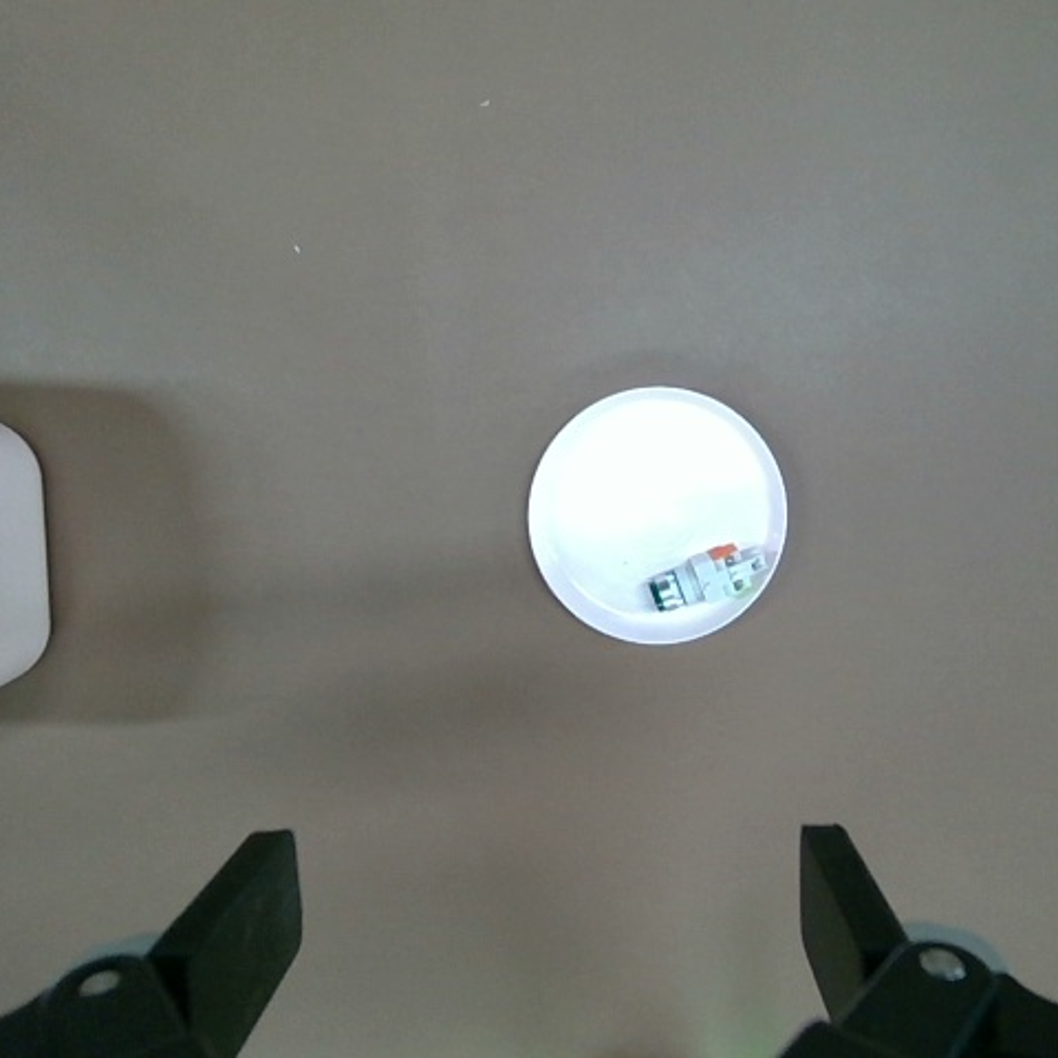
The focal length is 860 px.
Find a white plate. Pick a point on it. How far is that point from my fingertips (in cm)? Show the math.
Where the fingertips would meet: pixel (550, 843), depth ≈ 16.4 cm
White plate: pixel (657, 474), depth ≈ 62.0 cm
Ahead = object depth - fingertip depth = 62.0 - 16.4 = 45.6 cm
Right of the fingertips ≈ 4.8 cm
Down from the fingertips ≈ -10.1 cm
Distance = √(ahead² + right² + down²) = √(45.6² + 4.8² + (-10.1)²) = 47.0 cm
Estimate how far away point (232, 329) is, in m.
0.612
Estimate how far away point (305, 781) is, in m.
0.657
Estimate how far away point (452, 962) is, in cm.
67.5
